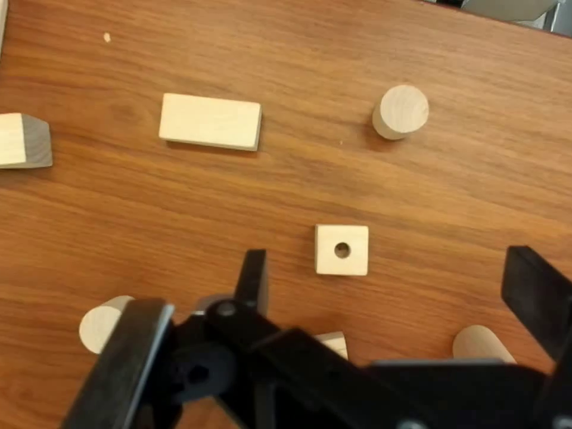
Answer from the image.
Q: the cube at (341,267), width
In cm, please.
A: The true width of the cube at (341,267) is 3.1 cm.
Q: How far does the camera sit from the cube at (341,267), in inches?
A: The distance between the lens and the cube at (341,267) is 9.9 in.
